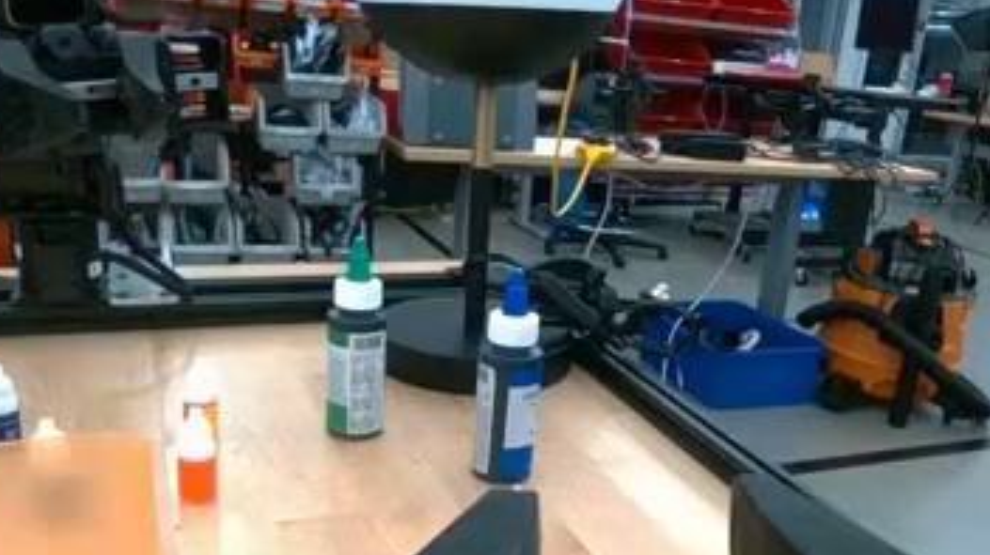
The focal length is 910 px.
Query: How far is the bottle at column 353, row 322 from where the fingertips are?
A: 288 mm
B: 432 mm
Result: B: 432 mm
